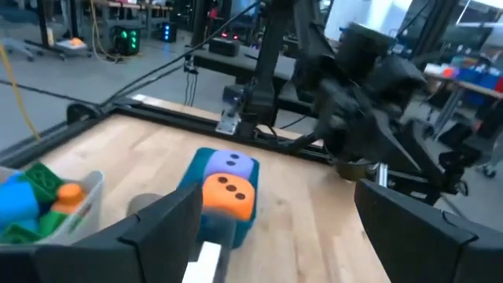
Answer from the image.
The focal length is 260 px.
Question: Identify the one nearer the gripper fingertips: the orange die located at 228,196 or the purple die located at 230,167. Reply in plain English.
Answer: It would be the orange die.

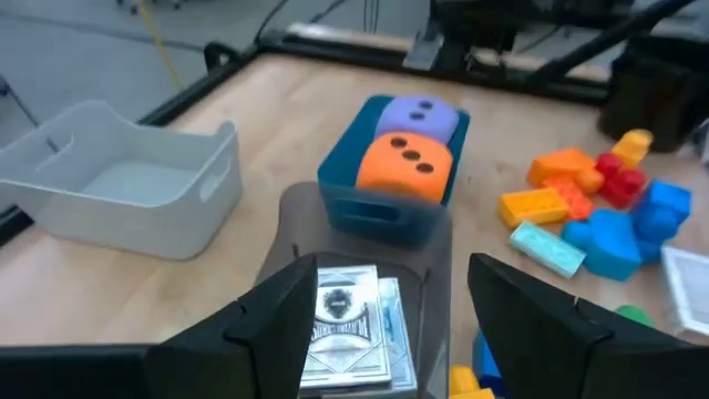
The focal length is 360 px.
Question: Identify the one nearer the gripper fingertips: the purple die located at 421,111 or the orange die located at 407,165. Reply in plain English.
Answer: It would be the orange die.

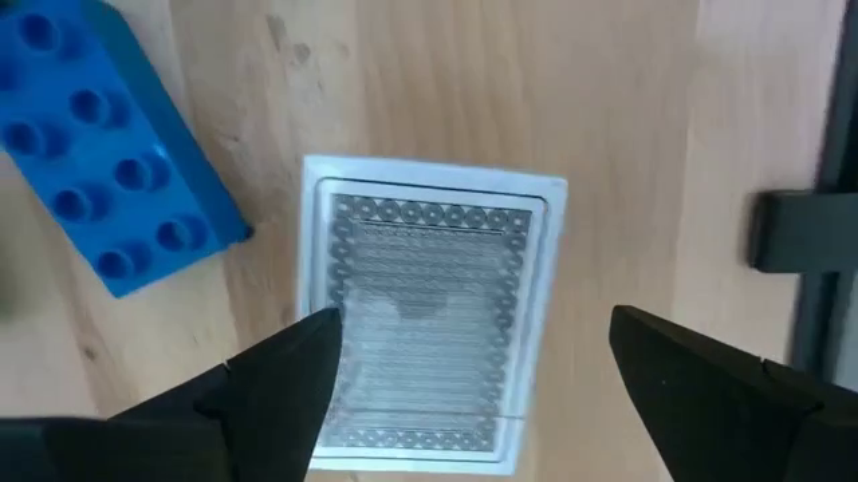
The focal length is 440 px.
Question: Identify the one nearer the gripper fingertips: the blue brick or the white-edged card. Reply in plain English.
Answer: It would be the white-edged card.

